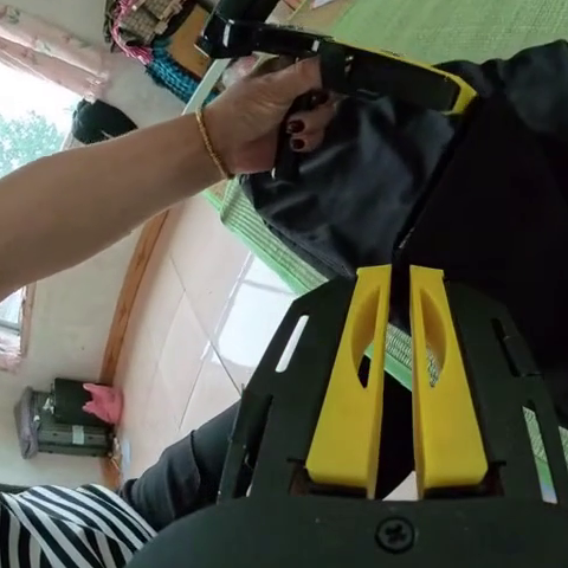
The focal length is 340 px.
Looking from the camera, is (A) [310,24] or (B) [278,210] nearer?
(B) [278,210]

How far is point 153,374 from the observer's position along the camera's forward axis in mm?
2419

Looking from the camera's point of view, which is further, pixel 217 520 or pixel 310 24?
pixel 310 24

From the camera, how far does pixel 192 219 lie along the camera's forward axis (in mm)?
2519

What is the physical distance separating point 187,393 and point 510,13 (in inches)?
81.97

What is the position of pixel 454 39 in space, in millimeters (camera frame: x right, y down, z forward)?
(205, -341, 342)

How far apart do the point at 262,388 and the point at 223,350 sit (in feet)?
5.436

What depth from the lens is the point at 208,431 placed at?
0.383 m

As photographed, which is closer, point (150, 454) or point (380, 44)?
point (380, 44)

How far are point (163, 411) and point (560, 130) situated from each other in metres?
2.422

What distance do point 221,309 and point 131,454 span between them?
1840 millimetres

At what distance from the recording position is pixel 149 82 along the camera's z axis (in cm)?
248.3

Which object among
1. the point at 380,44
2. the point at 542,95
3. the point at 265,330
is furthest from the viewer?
the point at 265,330

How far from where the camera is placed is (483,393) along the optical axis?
0.212ft

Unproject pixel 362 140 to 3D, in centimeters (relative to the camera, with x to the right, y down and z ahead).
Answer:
(8.2, -16.6, 35.7)

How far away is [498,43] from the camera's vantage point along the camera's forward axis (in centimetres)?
28.6

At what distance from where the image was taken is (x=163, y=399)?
2179mm

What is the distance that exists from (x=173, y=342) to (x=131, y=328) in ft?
3.755

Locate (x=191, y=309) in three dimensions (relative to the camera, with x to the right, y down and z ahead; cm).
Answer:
(-58.1, 15.3, 209.9)

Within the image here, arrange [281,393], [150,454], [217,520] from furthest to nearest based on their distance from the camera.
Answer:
1. [150,454]
2. [281,393]
3. [217,520]

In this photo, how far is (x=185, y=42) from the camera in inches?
75.44

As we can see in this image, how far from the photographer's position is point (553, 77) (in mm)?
202
